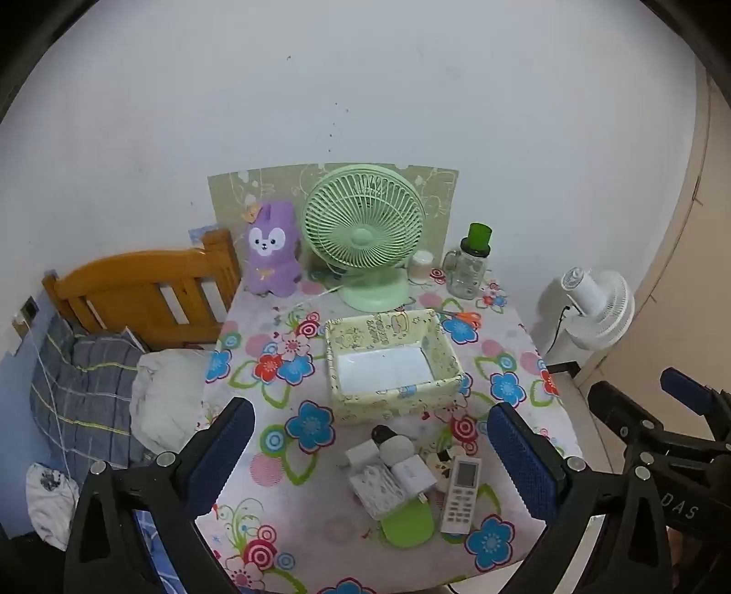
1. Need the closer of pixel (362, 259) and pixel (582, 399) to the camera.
pixel (362, 259)
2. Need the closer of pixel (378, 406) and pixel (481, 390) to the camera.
pixel (378, 406)
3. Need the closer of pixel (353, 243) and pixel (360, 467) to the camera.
pixel (360, 467)
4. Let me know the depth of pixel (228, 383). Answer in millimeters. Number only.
478
